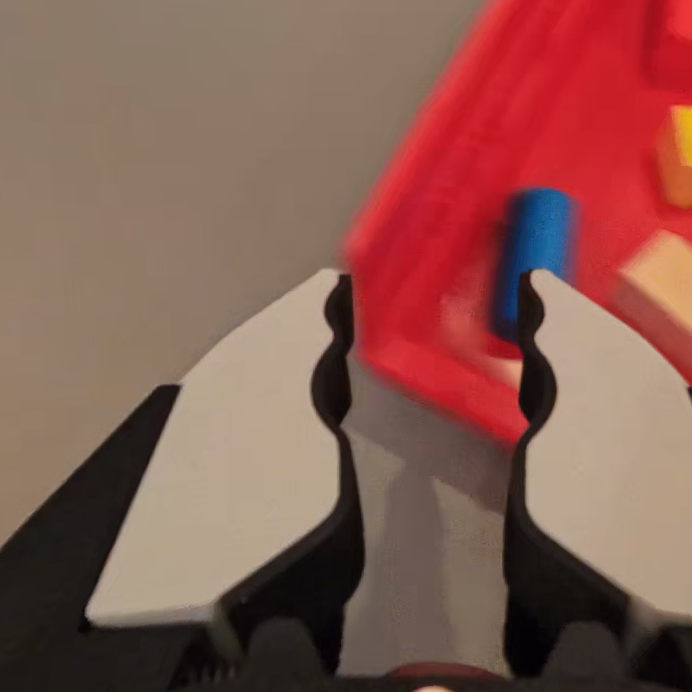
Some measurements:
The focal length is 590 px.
Looking at this photo, would you say the spot at pixel [307, 597] is nearer to the camera than the spot at pixel [196, 391]?
Answer:
yep
Looking at this photo, would you say the spot at pixel [467, 569] is nearer to the camera than the spot at pixel [17, 607]?
Answer:
nope
Looking at this photo, would you say the spot at pixel [433, 602] is nearer to the camera than the spot at pixel [70, 87]?
Answer:
yep
Distance of the spot at pixel [265, 287] from the lens (centimeters)?
Answer:
27.2 centimetres
Taking depth into account, what's the distance between the spot at pixel [196, 391] and the spot at pixel [307, 597] (centimeters)?
Answer:
3.8 centimetres
Checking: how far is the spot at pixel [433, 602] from the spot at pixel [467, 569] (centimeters)?
Answer:
1.7 centimetres
